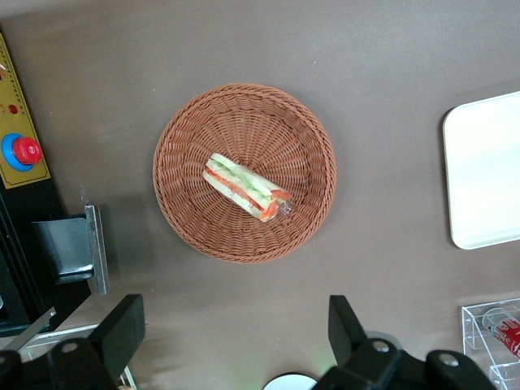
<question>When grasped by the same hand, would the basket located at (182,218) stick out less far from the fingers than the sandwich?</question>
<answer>No.</answer>
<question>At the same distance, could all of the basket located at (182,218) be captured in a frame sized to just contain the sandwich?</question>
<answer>No.</answer>
